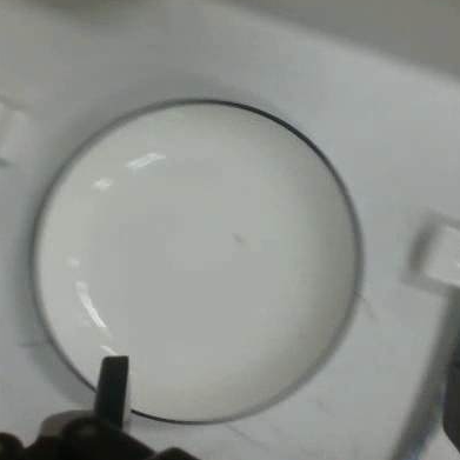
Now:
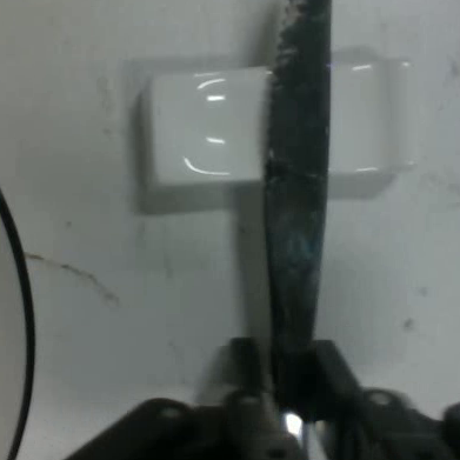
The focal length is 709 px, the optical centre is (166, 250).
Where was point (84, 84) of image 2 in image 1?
[401, 213]
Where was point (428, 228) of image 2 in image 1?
out of view
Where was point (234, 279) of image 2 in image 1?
[436, 332]
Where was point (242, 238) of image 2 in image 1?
[448, 314]
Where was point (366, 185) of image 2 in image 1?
out of view
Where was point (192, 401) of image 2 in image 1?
[392, 381]
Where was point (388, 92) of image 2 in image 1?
out of view
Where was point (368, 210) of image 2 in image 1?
out of view
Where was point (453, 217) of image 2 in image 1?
out of view
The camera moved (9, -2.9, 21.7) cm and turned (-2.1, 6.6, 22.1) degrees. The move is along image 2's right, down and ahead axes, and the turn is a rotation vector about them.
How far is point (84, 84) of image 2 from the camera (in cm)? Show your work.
In image 1: (401, 213)
Lens distortion: small
With the camera's turn undone = (401, 213) rotated by (2.1, -6.6, -22.1) degrees = (281, 120)
Parallax in x = 281 - 84 = 197 px
Pixels from centre = 281 - 166 = 115 px
Depth = (focal length · move right - pixels from centre · move ahead) / parallax = (709 · 9 - 115 · 21.7) / 197 = (6381 - 2495.5) / 197 = 3885.5 / 197 = 19.7 cm
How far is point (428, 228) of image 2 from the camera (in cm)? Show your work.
In image 1: out of view, so can't triangulate
Depth ≈ 20.9 cm
